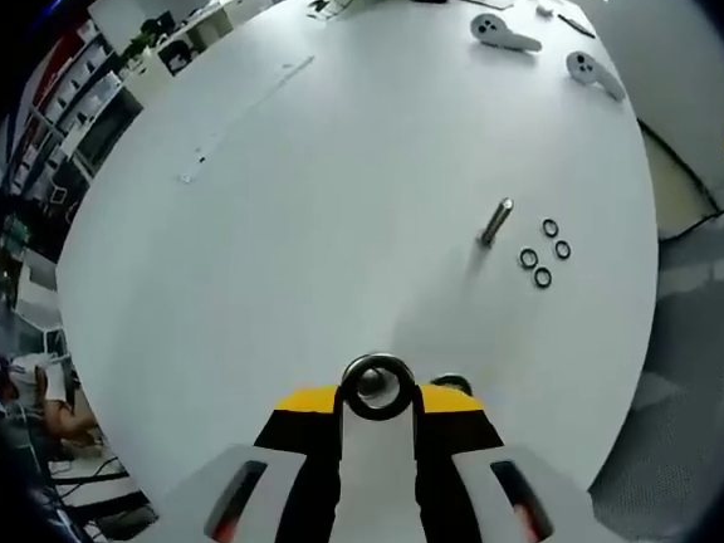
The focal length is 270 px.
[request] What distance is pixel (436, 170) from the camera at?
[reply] 23.0 cm
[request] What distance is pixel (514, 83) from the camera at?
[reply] 25.6 cm
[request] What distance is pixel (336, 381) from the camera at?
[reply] 19.2 cm
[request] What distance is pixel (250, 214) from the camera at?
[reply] 25.3 cm
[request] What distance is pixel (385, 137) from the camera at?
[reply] 25.2 cm
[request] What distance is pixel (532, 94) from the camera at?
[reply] 24.6 cm
